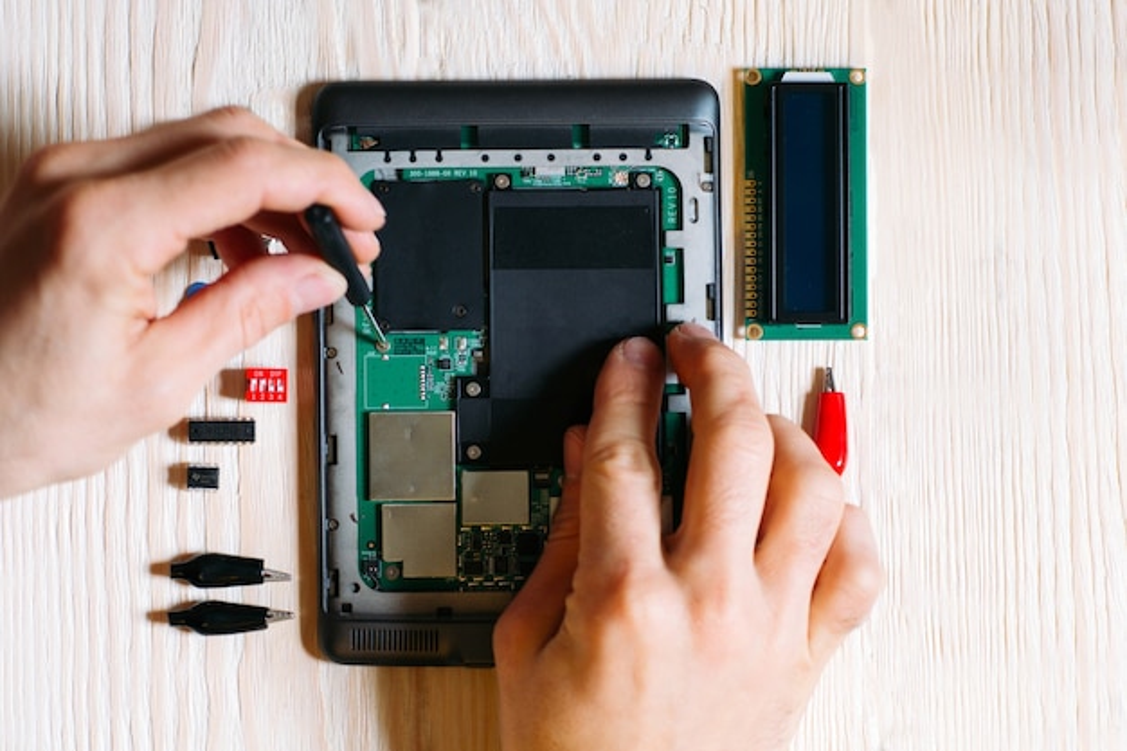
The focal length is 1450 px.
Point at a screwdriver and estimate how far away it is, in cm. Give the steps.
Pixel: (344, 263)
Endpoints: (314, 204), (387, 350)
Size in pixels = √((387 − 314)² + (350 − 204)²) = 163 px
True size ≈ 4.1 cm
Depth = focal length × true size / size in pixels = 1450 × 4.1 / 163 = 36.5 cm
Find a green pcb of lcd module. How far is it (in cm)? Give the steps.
Pixel: (805, 202)
Endpoints: (802, 69), (805, 335)
Size in pixels = √((805 − 802)² + (335 − 69)²) = 266 px
True size ≈ 7.8 cm
Depth = focal length × true size / size in pixels = 1450 × 7.8 / 266 = 42.5 cm
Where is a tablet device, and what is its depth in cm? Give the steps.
Pixel: (492, 334)
Endpoints: (373, 663), (589, 85)
Size in pixels = √((589 − 373)² + (663 − 85)²) = 617 px
True size ≈ 18.1 cm
Depth = focal length × true size / size in pixels = 1450 × 18.1 / 617 = 42.5 cm
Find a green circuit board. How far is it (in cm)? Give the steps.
Pixel: (431, 409)
Endpoints: (402, 589), (578, 168)
Size in pixels = √((578 − 402)² + (589 − 168)²) = 456 px
True size ≈ 13.4 cm
Depth = focal length × true size / size in pixels = 1450 × 13.4 / 456 = 42.6 cm
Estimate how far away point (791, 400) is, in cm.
43.4
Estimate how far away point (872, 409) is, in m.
0.434
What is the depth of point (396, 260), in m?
0.427
